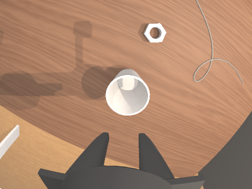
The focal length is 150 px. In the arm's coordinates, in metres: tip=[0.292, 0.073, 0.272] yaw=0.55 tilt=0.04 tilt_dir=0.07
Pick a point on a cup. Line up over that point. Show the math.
Cup: pixel (127, 93)
Spot straight below the gripper: (126, 77)
Error right in the picture ~ 0.003 m
Error up in the picture ~ -0.033 m
Picture right, in the arm's axes = (cos(yaw), sin(yaw)) = (cos(0.55), sin(0.55)) = (0.853, 0.523)
Picture up, in the arm's axes = (-sin(yaw), cos(yaw)) = (-0.523, 0.853)
Move = error right * picture right + error up * picture up = 0.003 * (0.853, 0.523) + (-0.033) * (-0.523, 0.853) = (0.020, -0.027) m
Goal = tip + move = (0.292, 0.073) + (0.020, -0.027) = (0.312, 0.046) m
Distance to move = sqrt(0.020**2 + (-0.027)**2) = 0.034 m
Lined up already (within 0.02 m)? 0.034 >= 0.02, so no
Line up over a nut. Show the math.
Nut: pixel (161, 31)
Spot straight below the gripper: (126, 77)
Error right in the picture ~ 0.073 m
Error up in the picture ~ 0.103 m
Picture right, in the arm's axes = (cos(yaw), sin(yaw)) = (cos(0.55), sin(0.55)) = (0.853, 0.523)
Picture up, in the arm's axes = (-sin(yaw), cos(yaw)) = (-0.523, 0.853)
Move = error right * picture right + error up * picture up = 0.073 * (0.853, 0.523) + 0.103 * (-0.523, 0.853) = (0.008, 0.126) m
Goal = tip + move = (0.292, 0.073) + (0.008, 0.126) = (0.300, 0.199) m
Distance to move = sqrt(0.008**2 + 0.126**2) = 0.126 m
Lined up already (within 0.02 m)? 0.126 >= 0.02, so no
